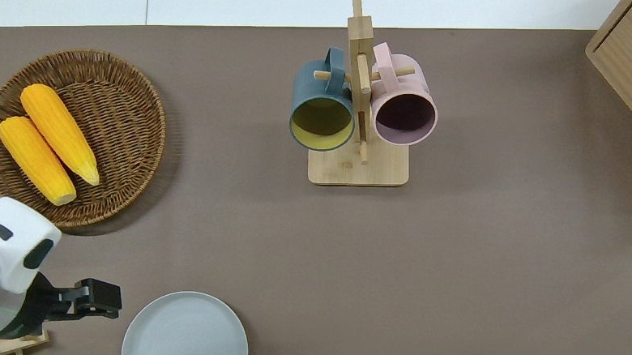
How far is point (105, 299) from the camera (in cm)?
60.4
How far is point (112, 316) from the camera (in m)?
0.663
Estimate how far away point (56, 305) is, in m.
0.574
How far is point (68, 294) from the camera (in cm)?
58.3
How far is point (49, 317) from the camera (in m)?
0.585
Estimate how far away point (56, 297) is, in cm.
57.1
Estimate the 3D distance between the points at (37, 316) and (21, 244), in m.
0.089
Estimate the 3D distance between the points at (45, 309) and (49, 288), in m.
0.022
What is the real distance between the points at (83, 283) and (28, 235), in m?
0.097
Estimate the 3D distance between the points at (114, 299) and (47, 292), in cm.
8.0
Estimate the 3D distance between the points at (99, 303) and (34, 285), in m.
0.069
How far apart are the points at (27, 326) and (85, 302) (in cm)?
5.5
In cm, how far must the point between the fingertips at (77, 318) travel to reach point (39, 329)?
4.4
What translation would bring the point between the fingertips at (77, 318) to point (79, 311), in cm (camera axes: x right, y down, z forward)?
3.8, -1.7, -6.6
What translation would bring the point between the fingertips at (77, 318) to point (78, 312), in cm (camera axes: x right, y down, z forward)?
3.7, -1.7, -6.7
